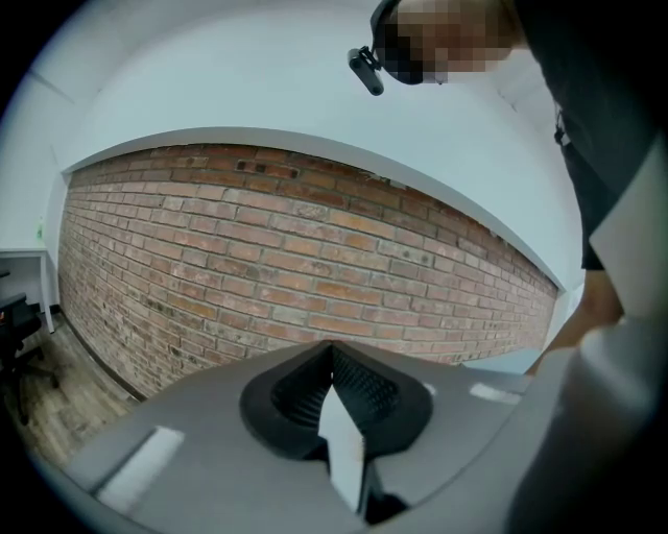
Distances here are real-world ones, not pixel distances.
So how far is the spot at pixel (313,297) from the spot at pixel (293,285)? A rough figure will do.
73 mm.
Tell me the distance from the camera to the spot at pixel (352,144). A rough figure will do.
340 mm.
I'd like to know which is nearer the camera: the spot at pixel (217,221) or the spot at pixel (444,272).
The spot at pixel (217,221).
